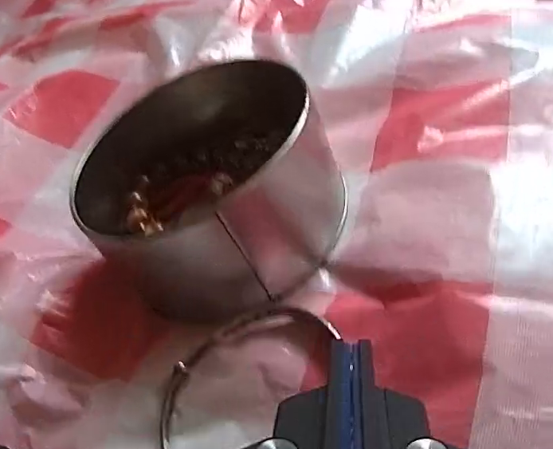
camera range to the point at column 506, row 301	12.5 centimeters.
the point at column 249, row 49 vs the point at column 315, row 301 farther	The point at column 249, row 49.
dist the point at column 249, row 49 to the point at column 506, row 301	20.8 centimeters.
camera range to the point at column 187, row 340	16.5 centimeters.
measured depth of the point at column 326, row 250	16.9 centimeters.
